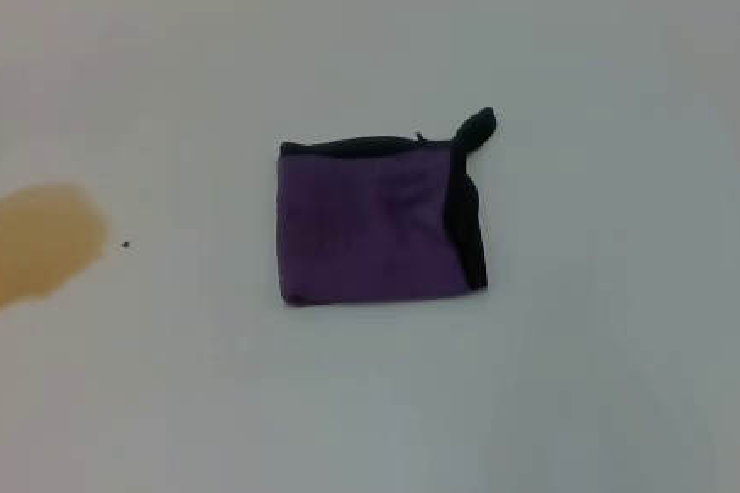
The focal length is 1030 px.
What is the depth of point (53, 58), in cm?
66.3
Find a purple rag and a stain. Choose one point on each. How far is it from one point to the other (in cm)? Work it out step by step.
Purple rag: pixel (380, 221), depth: about 57.6 cm
Stain: pixel (21, 246), depth: about 58.2 cm
Gap across the image: about 20.2 cm
Depth gap = 58.2 - 57.6 = 0.6 cm
Distance = sqrt(gap across the image^2 + depth gap^2) = sqrt(20.2^2 + 0.6^2) = 20.2 cm
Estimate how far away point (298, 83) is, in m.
0.646
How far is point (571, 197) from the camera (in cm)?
59.2
